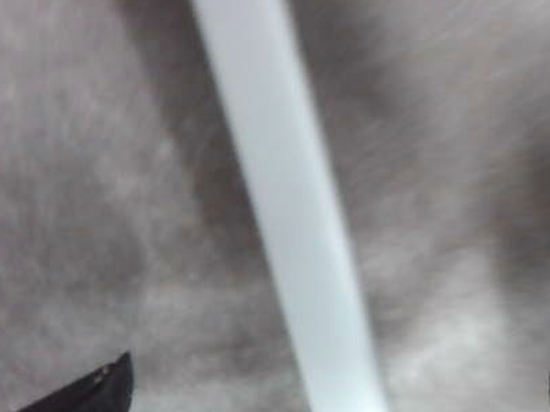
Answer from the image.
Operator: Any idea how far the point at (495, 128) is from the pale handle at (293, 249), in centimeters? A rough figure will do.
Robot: 6 cm
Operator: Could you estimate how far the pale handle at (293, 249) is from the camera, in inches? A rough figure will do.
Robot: 6 in
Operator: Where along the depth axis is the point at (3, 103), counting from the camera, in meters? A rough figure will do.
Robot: 0.17 m
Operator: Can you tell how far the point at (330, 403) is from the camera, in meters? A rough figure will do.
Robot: 0.15 m
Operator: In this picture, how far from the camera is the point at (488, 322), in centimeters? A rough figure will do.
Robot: 15 cm
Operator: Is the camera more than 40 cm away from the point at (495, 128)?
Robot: no
